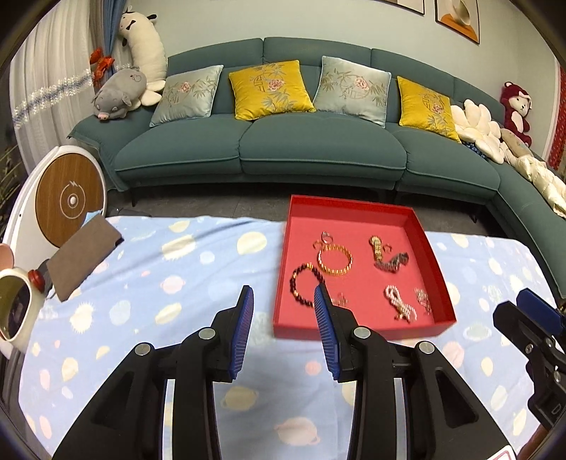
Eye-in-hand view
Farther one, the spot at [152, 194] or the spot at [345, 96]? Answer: the spot at [152, 194]
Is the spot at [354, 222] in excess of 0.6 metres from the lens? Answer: no
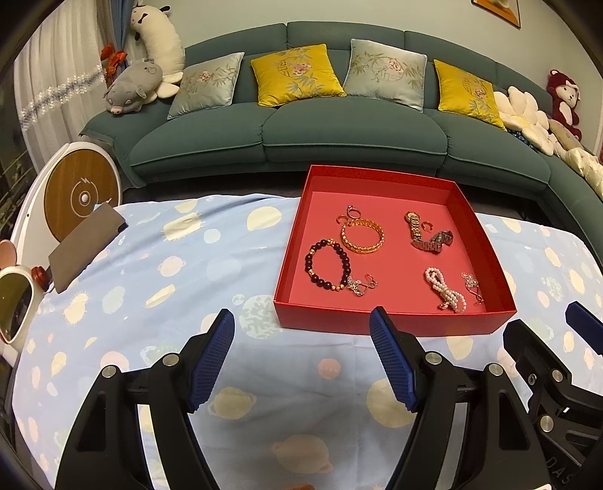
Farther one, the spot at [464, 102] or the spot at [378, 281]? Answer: the spot at [464, 102]
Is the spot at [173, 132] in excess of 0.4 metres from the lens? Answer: yes
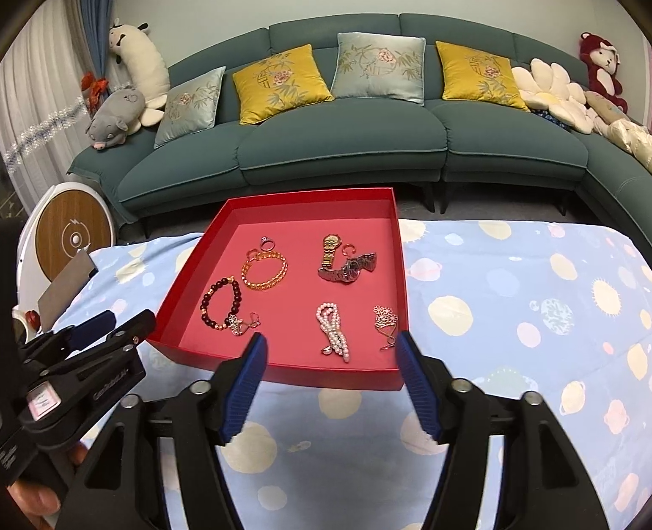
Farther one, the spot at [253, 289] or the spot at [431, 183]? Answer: the spot at [431, 183]
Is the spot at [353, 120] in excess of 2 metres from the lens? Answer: no
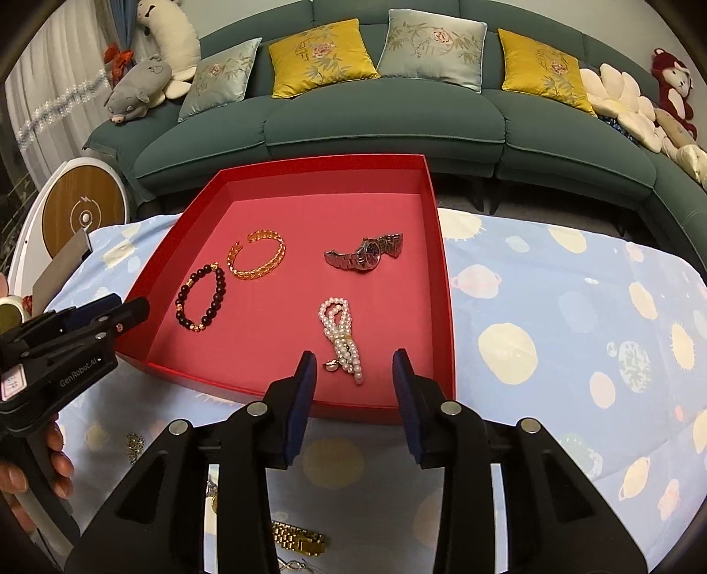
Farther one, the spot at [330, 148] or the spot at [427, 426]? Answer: the spot at [330, 148]
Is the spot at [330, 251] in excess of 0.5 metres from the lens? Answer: no
